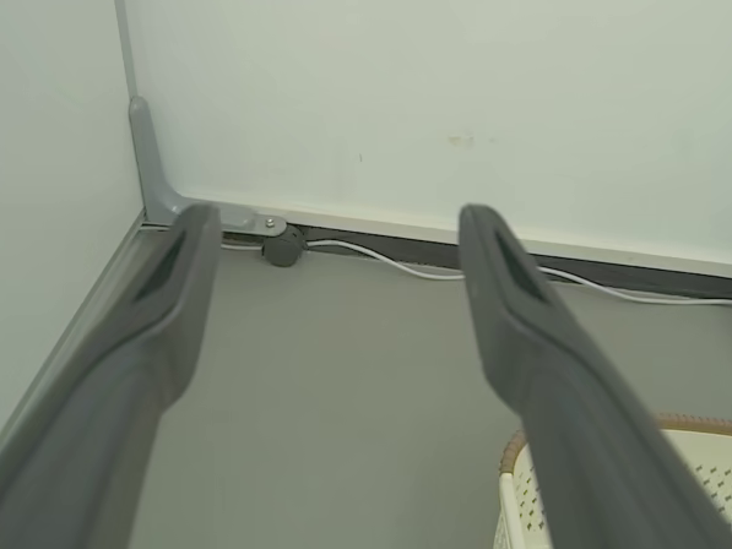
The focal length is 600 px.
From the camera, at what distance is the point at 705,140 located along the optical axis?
686 millimetres

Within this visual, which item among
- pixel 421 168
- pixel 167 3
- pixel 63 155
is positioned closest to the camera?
pixel 63 155

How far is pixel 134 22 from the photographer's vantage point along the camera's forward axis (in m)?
0.618

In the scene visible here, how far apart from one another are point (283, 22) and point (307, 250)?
0.310 metres

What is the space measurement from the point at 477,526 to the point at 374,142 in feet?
1.358

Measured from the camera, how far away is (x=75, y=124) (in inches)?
21.49

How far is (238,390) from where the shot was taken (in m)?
0.642

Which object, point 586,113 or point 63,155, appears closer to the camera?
point 63,155

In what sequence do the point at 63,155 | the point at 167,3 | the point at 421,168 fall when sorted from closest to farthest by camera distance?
the point at 63,155 → the point at 167,3 → the point at 421,168

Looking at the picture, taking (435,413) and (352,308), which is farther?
(352,308)

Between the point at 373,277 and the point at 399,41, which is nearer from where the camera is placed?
the point at 399,41

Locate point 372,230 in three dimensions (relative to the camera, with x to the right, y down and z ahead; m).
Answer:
(0.009, -0.057, 0.785)

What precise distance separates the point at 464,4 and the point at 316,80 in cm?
17.9

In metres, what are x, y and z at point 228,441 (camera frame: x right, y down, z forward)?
(-0.133, 0.162, 0.599)

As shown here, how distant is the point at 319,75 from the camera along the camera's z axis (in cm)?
65.7

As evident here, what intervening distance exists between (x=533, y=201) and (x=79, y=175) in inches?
20.69

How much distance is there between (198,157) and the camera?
0.739m

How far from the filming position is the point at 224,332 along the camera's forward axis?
2.285 feet

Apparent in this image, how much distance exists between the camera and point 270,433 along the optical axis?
61.0 cm

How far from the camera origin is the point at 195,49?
64.1 cm

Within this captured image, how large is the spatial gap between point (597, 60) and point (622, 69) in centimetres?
2.9

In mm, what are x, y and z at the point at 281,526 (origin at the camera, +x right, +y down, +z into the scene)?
(-73, 217, 545)

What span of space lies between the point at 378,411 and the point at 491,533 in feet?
0.496
